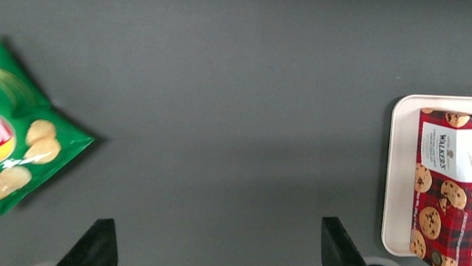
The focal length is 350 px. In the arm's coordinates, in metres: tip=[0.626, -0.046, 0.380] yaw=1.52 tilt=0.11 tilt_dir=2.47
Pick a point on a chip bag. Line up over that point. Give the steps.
Chip bag: pixel (3, 128)
Going straight down, the gripper lands at: (217, 121)
Gap right in the image: about -0.270 m
Gap up in the image: about 0.002 m
Image right, in the arm's axes = (cos(yaw), sin(yaw)) = (cos(1.52), sin(1.52)) = (0.051, 0.999)
Image up, in the arm's axes = (-sin(yaw), cos(yaw)) = (-0.999, 0.051)
Move = gap right * image right + gap up * image up = -0.270 * (0.051, 0.999) + 0.002 * (-0.999, 0.051) = (-0.016, -0.270) m
Goal = tip + move = (0.626, -0.046) + (-0.016, -0.270) = (0.610, -0.316) m
Distance to move = sqrt((-0.016)^2 + (-0.270)^2) = 0.270 m
Lined up already (within 0.02 m)? 0.270 >= 0.02, so no
